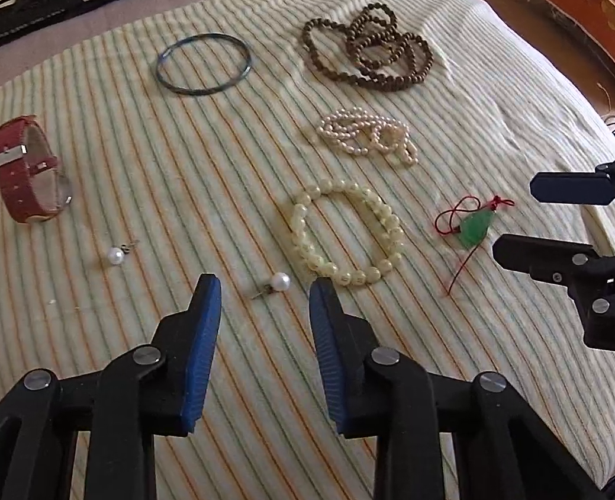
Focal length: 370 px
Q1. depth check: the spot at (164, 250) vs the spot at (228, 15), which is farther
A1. the spot at (228, 15)

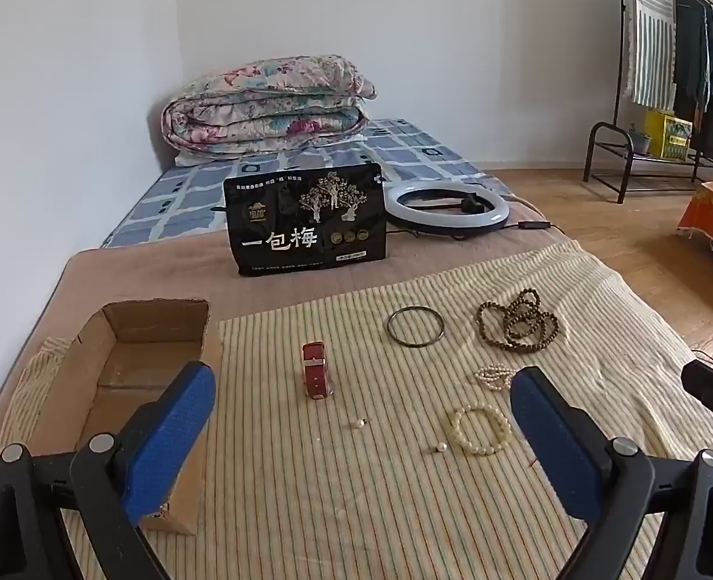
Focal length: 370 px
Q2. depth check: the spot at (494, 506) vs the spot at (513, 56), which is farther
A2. the spot at (513, 56)

